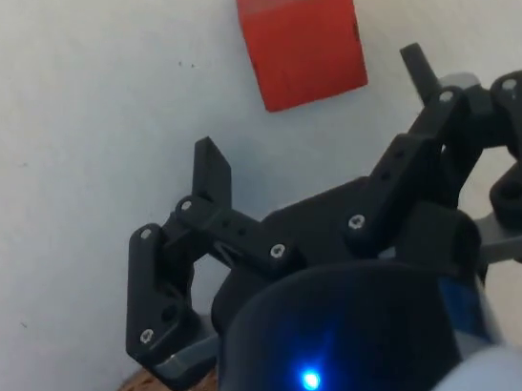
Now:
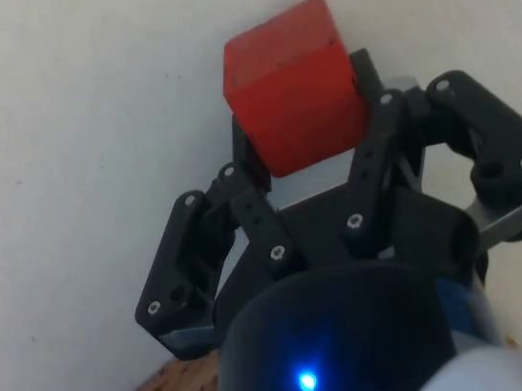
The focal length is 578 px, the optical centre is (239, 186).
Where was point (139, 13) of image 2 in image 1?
[159, 3]
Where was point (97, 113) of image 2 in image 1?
[109, 99]
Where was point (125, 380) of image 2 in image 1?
[114, 371]
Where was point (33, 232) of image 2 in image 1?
[34, 216]
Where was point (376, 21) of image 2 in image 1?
[387, 24]
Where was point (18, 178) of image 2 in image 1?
[24, 161]
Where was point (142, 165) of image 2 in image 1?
[149, 154]
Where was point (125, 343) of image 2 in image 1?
[117, 333]
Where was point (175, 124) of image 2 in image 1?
[184, 114]
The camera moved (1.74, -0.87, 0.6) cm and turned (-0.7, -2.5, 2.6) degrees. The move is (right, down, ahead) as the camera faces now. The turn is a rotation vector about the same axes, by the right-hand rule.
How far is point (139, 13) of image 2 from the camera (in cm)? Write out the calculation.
In image 1: (159, 3)
Lens distortion: small
Without the rotation = (159, 3) rotated by (0.7, 2.5, -2.6) degrees = (176, -1)
Shift in x = 176 - 139 = 37 px
Pixels from centre = 176 - 239 = -63 px
Depth = (focal length * move right - pixels from centre * move ahead) / shift = (578 * 1.74 - (-63) * 0.6) / 37 = (1005.72 - (-37.8)) / 37 = 1043.52 / 37 = 28.2 cm
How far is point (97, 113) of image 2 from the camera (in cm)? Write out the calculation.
In image 1: (109, 99)
Lens distortion: small
Without the rotation = (109, 99) rotated by (0.7, 2.5, -2.6) degrees = (131, 98)
Shift in x = 131 - 97 = 34 px
Pixels from centre = 131 - 239 = -108 px
Depth = (focal length * move right - pixels from centre * move ahead) / shift = (578 * 1.74 - (-108) * 0.6) / 34 = (1005.72 - (-64.8)) / 34 = 1070.52 / 34 = 31.5 cm
